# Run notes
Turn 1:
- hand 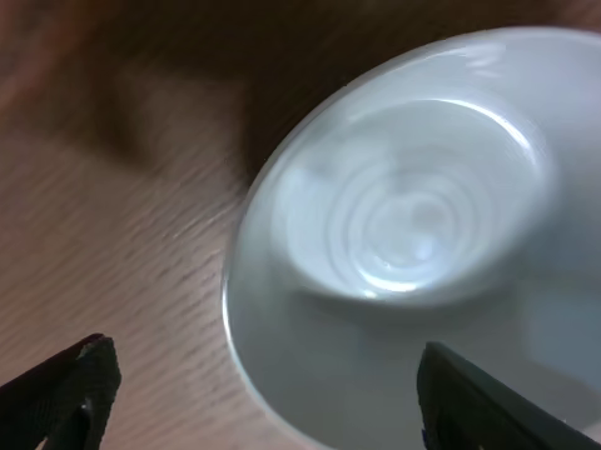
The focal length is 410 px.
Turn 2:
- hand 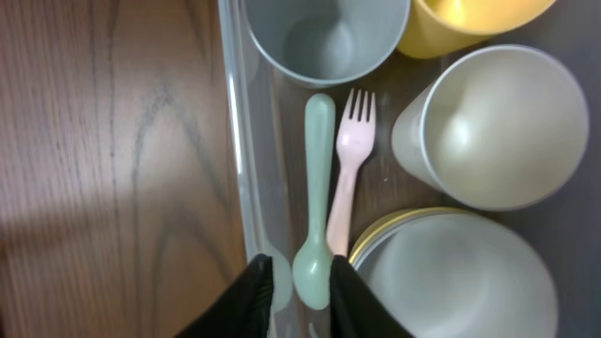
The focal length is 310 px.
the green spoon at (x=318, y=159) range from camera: 8.5 in.
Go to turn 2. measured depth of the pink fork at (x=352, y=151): 8.6 in.
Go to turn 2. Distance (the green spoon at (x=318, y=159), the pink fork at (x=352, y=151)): 1.0 in.
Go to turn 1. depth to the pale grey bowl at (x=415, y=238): 5.6 in.
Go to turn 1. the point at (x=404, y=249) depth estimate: 5.7 in.
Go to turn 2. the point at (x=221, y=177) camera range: 9.1 in.
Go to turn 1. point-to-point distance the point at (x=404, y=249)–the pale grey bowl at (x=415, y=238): 0.2 in.
